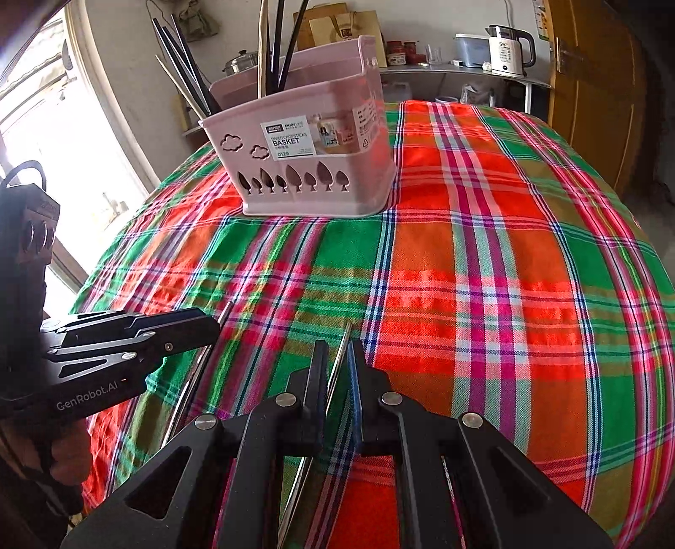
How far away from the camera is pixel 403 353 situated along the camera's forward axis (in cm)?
12.6

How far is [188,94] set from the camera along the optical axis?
15.6 cm

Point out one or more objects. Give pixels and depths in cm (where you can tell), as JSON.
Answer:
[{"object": "kettle", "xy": [508, 51]}, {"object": "bright window", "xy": [63, 148]}, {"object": "pink divided basket", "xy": [321, 169], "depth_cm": 18.3}, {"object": "wooden door", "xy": [591, 85]}]

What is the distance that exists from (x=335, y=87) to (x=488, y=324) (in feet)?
0.534

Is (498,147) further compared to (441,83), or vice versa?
(441,83)

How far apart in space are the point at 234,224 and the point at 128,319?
0.434ft

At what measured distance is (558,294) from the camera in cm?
11.7

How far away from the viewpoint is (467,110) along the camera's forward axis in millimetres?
342

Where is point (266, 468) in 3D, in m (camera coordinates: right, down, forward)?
(-0.017, 0.045, 0.050)

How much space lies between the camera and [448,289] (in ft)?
0.463

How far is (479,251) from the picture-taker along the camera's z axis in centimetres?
15.1

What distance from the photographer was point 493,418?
3.66 inches

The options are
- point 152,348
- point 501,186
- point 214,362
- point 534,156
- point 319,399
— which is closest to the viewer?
point 319,399

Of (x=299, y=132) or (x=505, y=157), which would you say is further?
(x=505, y=157)

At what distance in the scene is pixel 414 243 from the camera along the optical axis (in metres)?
0.169

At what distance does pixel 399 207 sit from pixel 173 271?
216mm

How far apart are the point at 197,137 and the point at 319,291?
1552 millimetres

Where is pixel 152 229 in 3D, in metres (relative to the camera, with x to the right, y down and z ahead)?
(-0.255, -0.075, 0.292)
